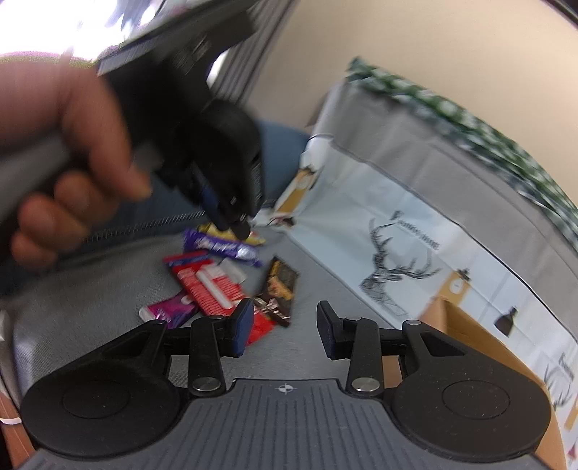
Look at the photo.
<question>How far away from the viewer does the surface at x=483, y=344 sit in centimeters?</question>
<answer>27.7cm.</answer>
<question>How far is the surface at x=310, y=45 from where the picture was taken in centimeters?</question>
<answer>76.8cm.</answer>
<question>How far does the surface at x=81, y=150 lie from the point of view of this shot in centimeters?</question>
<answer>8.5cm.</answer>
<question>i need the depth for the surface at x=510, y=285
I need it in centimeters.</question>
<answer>45.5cm.</answer>
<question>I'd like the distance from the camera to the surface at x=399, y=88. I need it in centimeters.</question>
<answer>52.0cm.</answer>
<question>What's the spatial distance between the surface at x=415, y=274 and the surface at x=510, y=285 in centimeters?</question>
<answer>25.3cm.</answer>
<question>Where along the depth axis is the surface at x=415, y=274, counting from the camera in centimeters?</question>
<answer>53.0cm.</answer>
